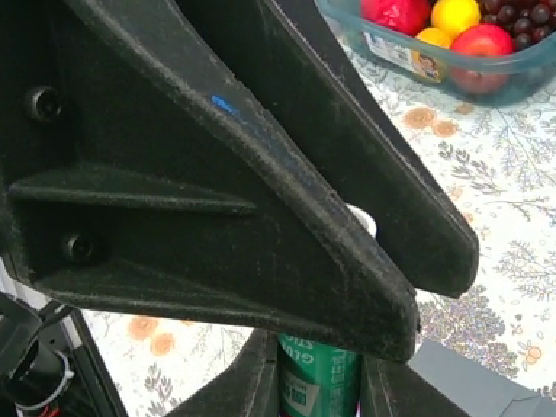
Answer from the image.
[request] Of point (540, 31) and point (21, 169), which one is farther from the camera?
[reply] point (540, 31)
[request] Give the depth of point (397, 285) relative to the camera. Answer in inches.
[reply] 3.6 inches
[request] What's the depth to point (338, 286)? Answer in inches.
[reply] 3.7 inches
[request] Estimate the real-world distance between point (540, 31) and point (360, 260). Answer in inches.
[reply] 25.3 inches
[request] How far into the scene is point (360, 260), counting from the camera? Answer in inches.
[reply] 3.6 inches
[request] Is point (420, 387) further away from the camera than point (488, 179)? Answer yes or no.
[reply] no
